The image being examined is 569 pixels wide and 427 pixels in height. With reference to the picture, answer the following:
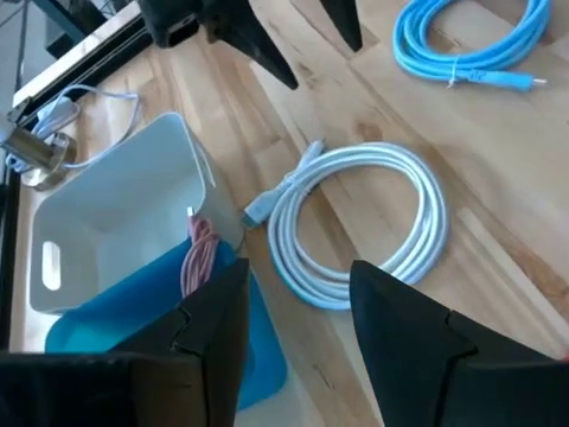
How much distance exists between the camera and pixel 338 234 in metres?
0.330

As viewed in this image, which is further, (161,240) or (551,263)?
(161,240)

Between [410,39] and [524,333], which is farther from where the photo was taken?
[410,39]

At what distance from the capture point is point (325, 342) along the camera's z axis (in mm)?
294

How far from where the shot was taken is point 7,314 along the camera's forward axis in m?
0.461

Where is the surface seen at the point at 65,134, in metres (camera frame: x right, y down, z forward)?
(-0.339, -0.122, 0.580)

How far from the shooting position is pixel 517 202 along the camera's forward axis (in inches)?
11.10

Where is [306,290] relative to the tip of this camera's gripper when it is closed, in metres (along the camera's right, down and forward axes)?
(0.011, 0.041, 0.198)

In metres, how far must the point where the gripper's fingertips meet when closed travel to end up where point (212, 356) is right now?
0.053

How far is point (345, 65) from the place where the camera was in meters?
0.417

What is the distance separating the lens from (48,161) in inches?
22.06

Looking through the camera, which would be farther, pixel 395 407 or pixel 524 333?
pixel 524 333

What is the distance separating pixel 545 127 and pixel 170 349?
13.15 inches

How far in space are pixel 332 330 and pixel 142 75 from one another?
498 mm

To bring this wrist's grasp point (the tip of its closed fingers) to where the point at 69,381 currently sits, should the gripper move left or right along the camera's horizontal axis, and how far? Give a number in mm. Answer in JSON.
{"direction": "left", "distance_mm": 26}

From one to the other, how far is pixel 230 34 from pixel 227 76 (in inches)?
8.87

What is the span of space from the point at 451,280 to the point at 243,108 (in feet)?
0.980

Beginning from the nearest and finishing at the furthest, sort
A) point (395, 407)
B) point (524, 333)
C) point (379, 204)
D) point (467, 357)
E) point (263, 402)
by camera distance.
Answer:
point (467, 357)
point (395, 407)
point (524, 333)
point (263, 402)
point (379, 204)

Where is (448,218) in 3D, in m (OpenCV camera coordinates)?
(0.124, 0.004, 0.295)

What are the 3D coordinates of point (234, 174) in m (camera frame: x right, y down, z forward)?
(-0.055, -0.041, 0.413)

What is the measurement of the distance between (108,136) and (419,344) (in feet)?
1.897

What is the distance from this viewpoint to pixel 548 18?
1.114ft

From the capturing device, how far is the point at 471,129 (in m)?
0.322

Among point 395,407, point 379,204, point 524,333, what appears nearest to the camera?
point 395,407

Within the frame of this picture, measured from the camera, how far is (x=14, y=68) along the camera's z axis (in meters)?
3.130

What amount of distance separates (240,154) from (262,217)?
0.325 feet

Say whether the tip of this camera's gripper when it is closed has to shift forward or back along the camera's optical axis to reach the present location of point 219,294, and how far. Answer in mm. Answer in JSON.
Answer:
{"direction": "back", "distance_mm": 28}
